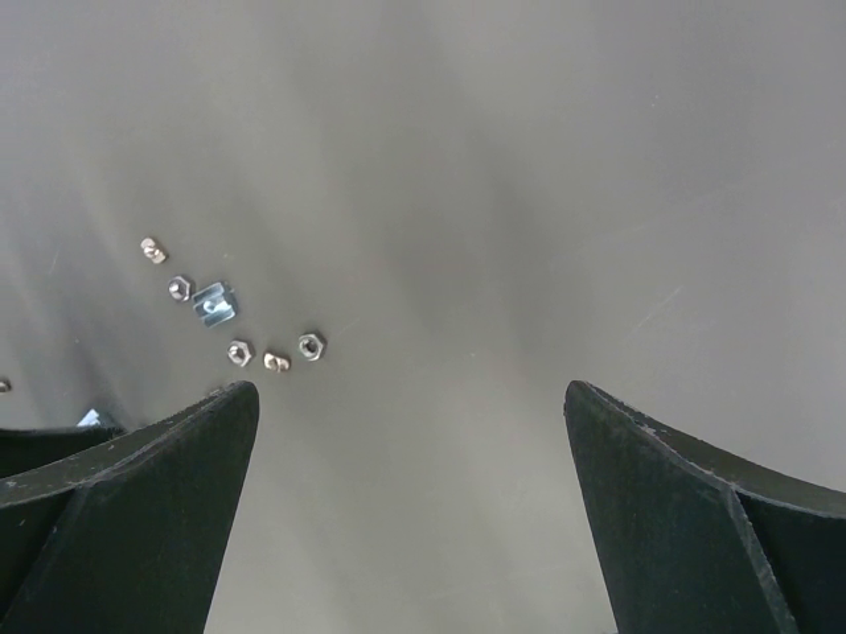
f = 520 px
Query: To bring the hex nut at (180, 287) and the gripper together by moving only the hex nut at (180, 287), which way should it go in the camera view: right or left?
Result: right
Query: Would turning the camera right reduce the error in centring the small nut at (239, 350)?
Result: no
